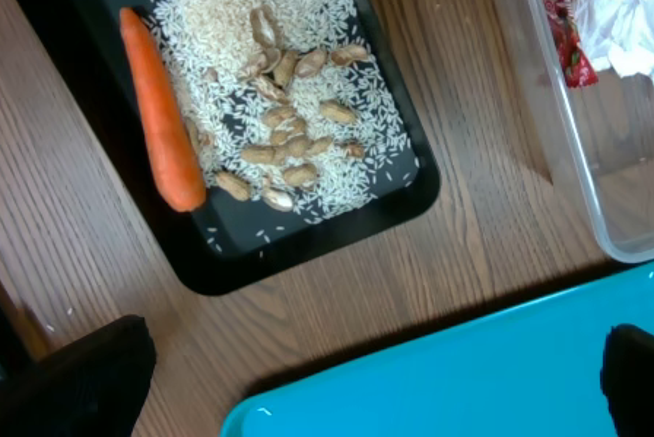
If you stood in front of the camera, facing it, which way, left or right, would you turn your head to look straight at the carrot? right
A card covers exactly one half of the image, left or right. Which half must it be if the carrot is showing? right
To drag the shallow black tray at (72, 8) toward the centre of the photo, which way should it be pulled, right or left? right
